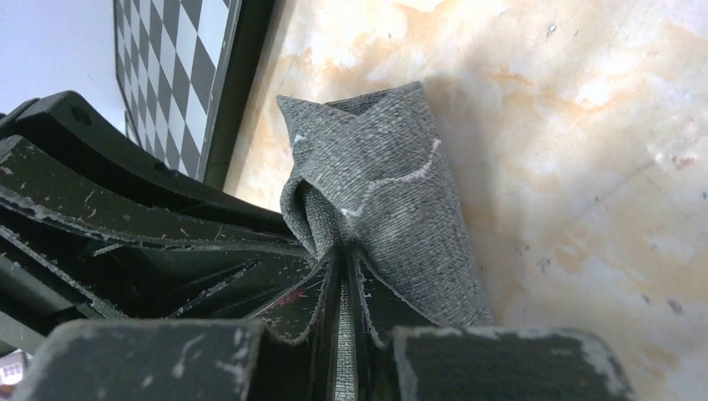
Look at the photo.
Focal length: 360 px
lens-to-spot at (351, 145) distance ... 11.2 cm
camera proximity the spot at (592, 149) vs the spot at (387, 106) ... the spot at (592, 149)
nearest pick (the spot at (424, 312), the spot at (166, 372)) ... the spot at (166, 372)
